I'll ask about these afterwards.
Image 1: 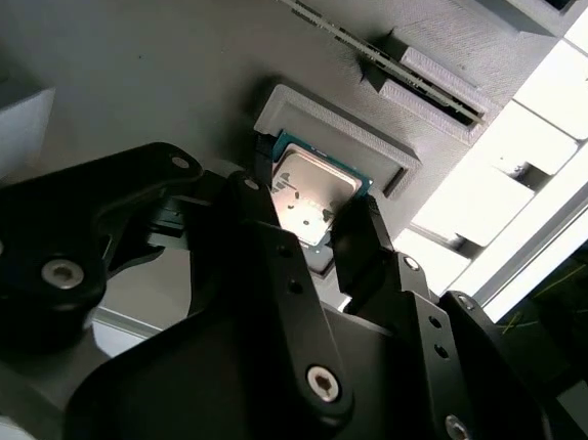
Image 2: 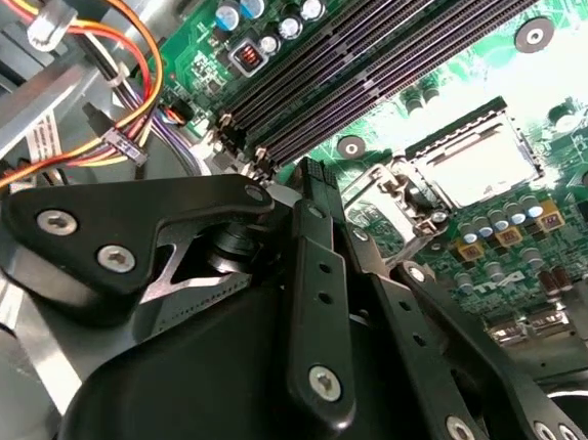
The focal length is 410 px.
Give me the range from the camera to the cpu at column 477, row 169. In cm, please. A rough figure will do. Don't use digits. seventeen centimetres
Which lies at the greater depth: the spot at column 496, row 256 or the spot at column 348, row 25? the spot at column 496, row 256
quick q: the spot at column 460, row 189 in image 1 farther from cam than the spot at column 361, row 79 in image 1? yes
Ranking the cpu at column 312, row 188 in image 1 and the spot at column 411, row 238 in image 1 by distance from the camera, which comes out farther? the spot at column 411, row 238 in image 1
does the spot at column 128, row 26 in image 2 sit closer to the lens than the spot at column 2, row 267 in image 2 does no
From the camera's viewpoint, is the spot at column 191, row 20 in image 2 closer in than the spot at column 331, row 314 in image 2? no
